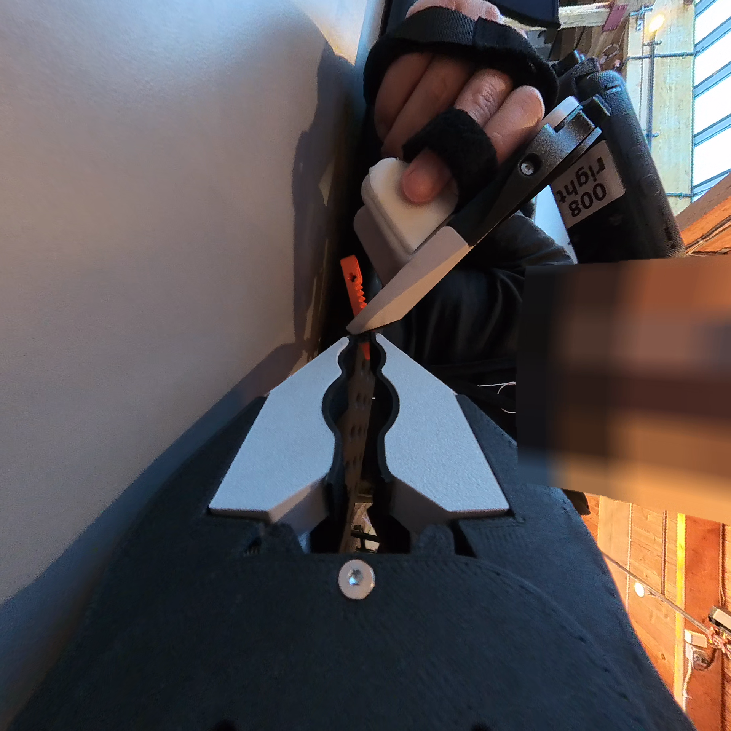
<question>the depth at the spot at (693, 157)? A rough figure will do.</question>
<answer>165 inches</answer>
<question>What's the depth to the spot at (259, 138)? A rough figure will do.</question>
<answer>4 inches</answer>
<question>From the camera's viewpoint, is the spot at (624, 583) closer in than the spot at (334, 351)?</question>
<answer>Nope</answer>
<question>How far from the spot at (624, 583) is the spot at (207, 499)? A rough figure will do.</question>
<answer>227 inches</answer>
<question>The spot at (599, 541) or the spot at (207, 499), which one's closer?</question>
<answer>The spot at (207, 499)</answer>
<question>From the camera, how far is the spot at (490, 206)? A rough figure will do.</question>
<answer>5 inches</answer>
